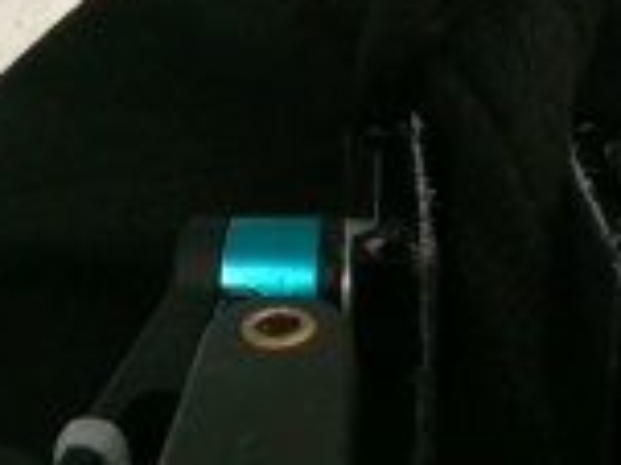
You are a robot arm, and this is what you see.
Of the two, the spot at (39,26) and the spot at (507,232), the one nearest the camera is the spot at (507,232).
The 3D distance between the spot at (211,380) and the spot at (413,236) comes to 3 cm.
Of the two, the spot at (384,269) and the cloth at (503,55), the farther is the cloth at (503,55).
